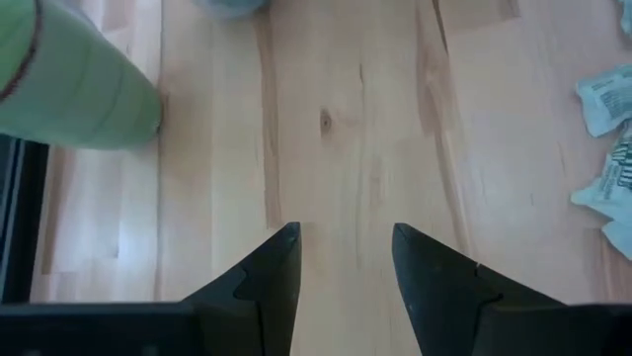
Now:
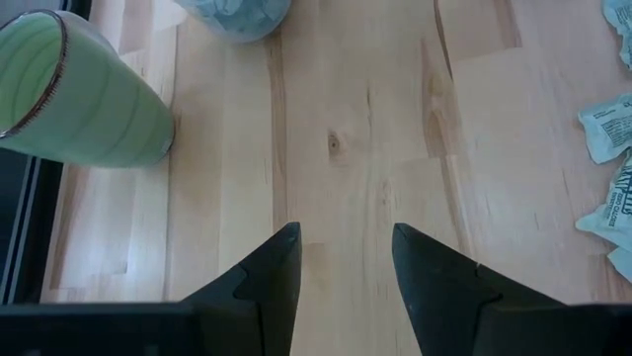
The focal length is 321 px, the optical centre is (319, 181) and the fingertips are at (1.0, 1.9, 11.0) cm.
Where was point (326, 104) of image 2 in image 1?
[318, 81]
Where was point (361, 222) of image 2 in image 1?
[355, 201]
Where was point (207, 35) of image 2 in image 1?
[194, 9]
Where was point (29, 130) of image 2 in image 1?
[5, 108]
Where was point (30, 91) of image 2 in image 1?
[6, 69]
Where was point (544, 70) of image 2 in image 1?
[542, 41]
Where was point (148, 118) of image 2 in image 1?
[134, 97]
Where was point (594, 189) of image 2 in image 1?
[590, 162]
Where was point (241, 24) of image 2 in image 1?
out of view
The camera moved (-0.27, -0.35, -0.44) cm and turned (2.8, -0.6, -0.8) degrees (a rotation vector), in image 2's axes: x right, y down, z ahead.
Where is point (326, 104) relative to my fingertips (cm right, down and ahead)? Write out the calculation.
In image 1: (318, 81)
Lens distortion: small
Without the rotation = (318, 81) rotated by (-2.8, 0.6, 0.8) degrees = (323, 98)
Disparity in y = 98 - 104 = -6 px, too small to triangulate
Depth by eye ≈ 23.4 cm
Right of the camera = (x - centre x) × depth / focal length = (326 - 319) × 23.4 / 321 = 0.5 cm
Down from the camera = (y - centre y) × depth / focal length = (104 - 181) × 23.4 / 321 = -5.6 cm
From the fingertips = (right, down, depth) - fingertips = (0.5, -5.6, 23.4) - (1.0, 1.9, 11.0) = (-0.5, -7.5, 12.4) cm
Between the fingers? no
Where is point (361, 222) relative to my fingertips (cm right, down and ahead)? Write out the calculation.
In image 1: (355, 201)
Lens distortion: small
Without the rotation = (355, 201) rotated by (-2.8, 0.6, 0.8) degrees = (358, 217)
Disparity in y = 217 - 222 = -5 px, too small to triangulate
Depth by eye ≈ 20.5 cm
Right of the camera = (x - centre x) × depth / focal length = (361 - 319) × 20.5 / 321 = 2.7 cm
Down from the camera = (y - centre y) × depth / focal length = (222 - 181) × 20.5 / 321 = 2.6 cm
From the fingertips = (right, down, depth) - fingertips = (2.7, 2.6, 20.5) - (1.0, 1.9, 11.0) = (1.7, 0.7, 9.5) cm
Between the fingers? no
